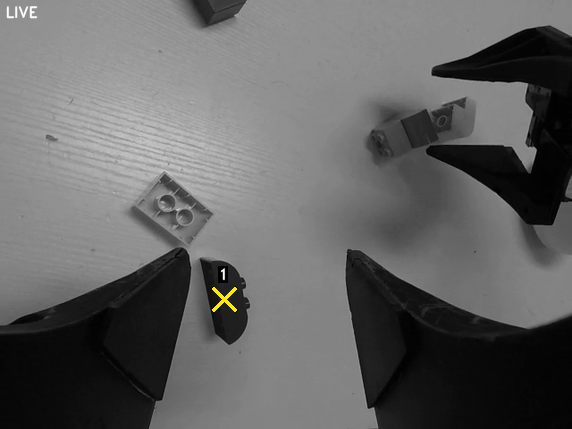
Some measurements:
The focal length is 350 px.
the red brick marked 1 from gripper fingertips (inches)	5
